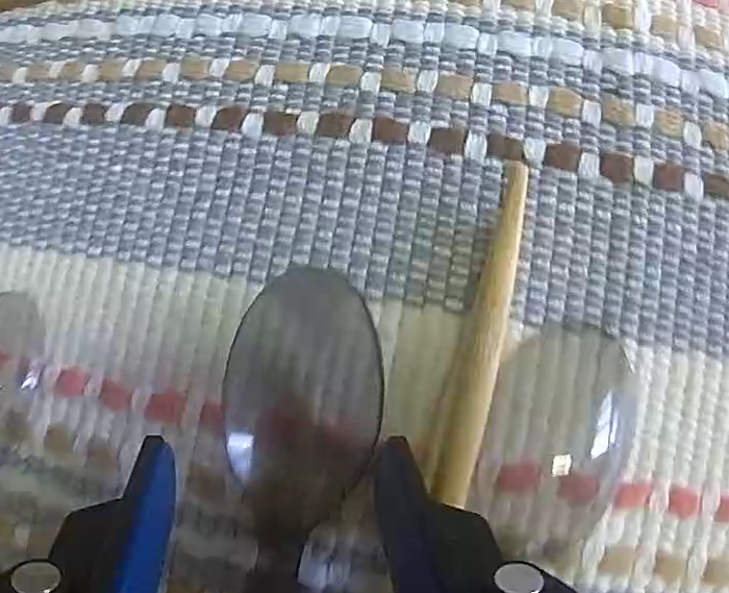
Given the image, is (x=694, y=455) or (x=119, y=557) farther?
(x=694, y=455)

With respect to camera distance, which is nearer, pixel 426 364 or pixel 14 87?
pixel 426 364

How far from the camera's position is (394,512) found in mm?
103

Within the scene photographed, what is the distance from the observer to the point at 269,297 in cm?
13.6

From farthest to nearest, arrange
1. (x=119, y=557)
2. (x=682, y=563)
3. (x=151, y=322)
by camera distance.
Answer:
1. (x=151, y=322)
2. (x=682, y=563)
3. (x=119, y=557)

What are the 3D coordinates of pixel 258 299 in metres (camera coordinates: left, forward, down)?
(0.023, 0.136, 0.001)

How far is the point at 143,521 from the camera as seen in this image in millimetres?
87

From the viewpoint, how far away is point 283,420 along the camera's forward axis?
130 mm

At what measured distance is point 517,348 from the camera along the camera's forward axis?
12.9cm

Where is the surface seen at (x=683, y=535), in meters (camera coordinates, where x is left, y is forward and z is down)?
(-0.069, 0.117, 0.049)

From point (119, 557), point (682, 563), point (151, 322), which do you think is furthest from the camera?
point (151, 322)

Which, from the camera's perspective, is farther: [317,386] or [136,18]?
[136,18]

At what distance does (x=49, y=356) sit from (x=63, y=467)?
27mm

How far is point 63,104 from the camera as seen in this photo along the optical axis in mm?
153

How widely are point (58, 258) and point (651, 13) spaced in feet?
0.53

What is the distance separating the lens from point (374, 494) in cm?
12.6

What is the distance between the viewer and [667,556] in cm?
11.7

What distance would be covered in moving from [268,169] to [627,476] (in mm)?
103

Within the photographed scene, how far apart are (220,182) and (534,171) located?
0.07 metres

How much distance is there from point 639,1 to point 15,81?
0.17 m

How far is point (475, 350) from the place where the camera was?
127 millimetres

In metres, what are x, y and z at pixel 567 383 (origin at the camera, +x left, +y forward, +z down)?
(-0.042, 0.126, 0.017)

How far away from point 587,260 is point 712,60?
6.4 centimetres
